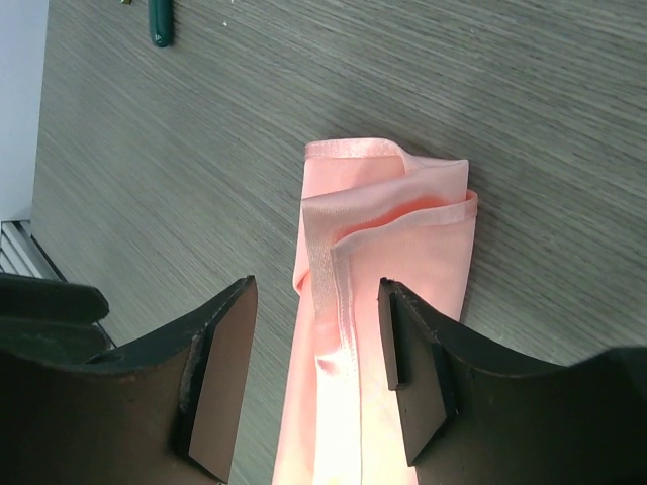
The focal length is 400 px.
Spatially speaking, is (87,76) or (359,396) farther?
(87,76)

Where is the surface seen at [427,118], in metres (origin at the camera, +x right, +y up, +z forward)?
(0.047, 0.057, 0.181)

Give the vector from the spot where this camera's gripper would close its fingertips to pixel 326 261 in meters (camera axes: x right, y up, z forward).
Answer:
(0.003, 0.009, 0.027)

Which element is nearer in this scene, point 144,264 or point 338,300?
point 338,300

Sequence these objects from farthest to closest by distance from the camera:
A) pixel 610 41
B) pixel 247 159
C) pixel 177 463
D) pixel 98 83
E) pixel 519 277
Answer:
pixel 98 83
pixel 247 159
pixel 519 277
pixel 610 41
pixel 177 463

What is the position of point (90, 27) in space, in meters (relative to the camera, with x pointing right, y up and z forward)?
(-0.199, 0.182, 0.332)

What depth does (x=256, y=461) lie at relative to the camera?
0.292 metres

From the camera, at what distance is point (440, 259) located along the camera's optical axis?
0.171 metres

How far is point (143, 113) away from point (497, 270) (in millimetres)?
279

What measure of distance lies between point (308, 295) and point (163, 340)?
13.1 cm

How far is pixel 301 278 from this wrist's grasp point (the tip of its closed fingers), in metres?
0.067

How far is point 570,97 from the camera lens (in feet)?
0.487

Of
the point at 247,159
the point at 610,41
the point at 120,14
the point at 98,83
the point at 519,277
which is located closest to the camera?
the point at 610,41

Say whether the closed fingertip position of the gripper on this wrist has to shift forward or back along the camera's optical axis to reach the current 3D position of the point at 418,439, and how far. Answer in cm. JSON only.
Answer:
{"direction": "back", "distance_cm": 5.4}

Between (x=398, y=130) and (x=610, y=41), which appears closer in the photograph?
(x=610, y=41)

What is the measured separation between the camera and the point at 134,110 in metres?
0.312

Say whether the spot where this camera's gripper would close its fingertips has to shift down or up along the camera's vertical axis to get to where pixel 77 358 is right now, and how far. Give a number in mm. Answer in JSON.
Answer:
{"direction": "down", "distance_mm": 26}

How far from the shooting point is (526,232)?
16.4 cm

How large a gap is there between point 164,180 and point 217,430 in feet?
0.808

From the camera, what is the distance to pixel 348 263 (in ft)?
0.573

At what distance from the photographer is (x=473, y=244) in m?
0.177

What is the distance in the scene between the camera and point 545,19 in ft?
0.490

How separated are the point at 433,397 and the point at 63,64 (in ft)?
1.439

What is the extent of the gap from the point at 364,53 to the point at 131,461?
190 millimetres

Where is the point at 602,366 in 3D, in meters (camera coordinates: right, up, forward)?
(0.026, -0.012, 0.036)

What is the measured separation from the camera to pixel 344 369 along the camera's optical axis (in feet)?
0.674

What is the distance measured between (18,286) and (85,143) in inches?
9.86
